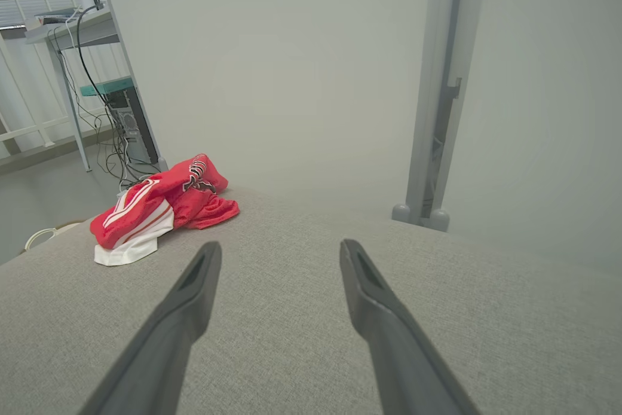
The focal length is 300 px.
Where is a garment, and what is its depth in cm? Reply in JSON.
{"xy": [151, 214], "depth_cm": 38.6}
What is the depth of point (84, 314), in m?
0.30
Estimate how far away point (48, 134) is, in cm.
266.7
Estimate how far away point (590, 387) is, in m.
0.18
